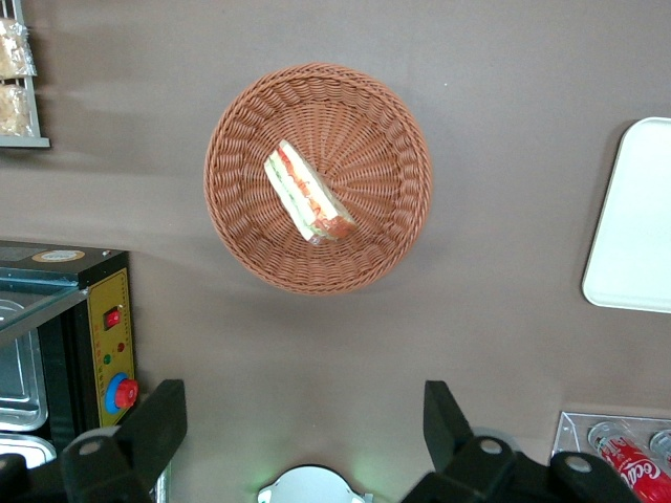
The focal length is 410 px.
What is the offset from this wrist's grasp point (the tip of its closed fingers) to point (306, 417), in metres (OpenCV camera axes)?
(-0.041, 0.216, 0.513)

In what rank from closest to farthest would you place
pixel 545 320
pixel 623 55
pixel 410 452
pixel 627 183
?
pixel 623 55 < pixel 627 183 < pixel 545 320 < pixel 410 452

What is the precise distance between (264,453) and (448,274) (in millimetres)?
438

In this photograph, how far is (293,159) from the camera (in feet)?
1.684

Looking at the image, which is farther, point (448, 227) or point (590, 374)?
point (590, 374)

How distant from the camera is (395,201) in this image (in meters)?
0.564

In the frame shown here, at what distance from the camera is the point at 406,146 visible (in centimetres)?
52.3

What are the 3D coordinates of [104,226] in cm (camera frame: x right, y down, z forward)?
(-35.0, -4.5, 60.5)

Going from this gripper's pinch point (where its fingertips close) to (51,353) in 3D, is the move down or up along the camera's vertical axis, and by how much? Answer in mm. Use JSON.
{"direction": "down", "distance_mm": 71}

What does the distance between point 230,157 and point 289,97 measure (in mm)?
111

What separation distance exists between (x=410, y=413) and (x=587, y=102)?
1.721 ft

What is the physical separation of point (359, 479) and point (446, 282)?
38.5 cm

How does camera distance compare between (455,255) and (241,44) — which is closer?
(241,44)

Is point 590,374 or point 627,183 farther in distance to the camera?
point 590,374

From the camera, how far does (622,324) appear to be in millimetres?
610

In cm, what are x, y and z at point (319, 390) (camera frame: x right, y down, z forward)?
(-3.1, 21.8, 66.3)

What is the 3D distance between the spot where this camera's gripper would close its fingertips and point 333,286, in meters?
0.400

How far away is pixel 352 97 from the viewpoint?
1.708 ft

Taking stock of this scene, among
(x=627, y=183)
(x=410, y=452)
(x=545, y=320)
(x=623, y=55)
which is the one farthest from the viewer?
(x=410, y=452)

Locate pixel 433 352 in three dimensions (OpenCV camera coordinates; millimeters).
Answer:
(149, 150, 636)

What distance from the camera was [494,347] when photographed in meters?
0.630

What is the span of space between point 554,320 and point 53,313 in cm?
66.9

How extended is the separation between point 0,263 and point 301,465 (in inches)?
21.04

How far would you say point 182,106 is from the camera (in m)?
0.556

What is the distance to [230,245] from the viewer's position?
551 mm

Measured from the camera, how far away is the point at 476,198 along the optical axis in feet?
1.875

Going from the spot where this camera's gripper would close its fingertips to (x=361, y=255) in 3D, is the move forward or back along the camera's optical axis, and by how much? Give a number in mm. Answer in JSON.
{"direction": "forward", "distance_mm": 414}
